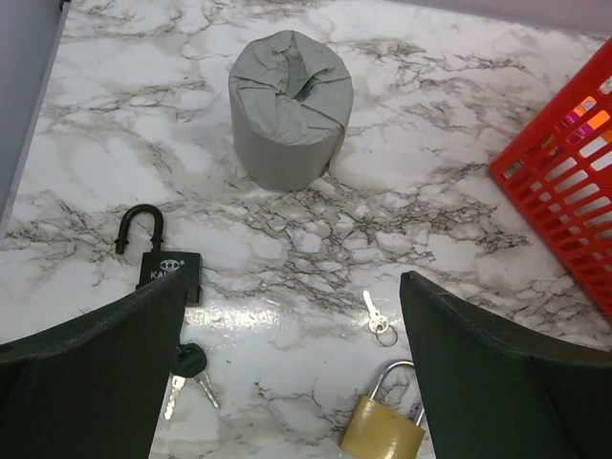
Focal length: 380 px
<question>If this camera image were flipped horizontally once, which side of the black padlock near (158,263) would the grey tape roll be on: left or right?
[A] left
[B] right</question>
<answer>[A]</answer>
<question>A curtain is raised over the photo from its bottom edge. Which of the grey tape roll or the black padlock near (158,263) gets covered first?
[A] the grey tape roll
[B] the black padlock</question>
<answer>[B]</answer>
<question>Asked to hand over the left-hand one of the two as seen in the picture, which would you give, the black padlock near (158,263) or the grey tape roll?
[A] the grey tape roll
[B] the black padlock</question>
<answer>[B]</answer>
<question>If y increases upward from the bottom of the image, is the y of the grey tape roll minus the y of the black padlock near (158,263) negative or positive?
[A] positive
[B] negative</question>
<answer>[A]</answer>
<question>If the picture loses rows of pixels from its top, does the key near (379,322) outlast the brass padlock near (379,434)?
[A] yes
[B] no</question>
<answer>[B]</answer>
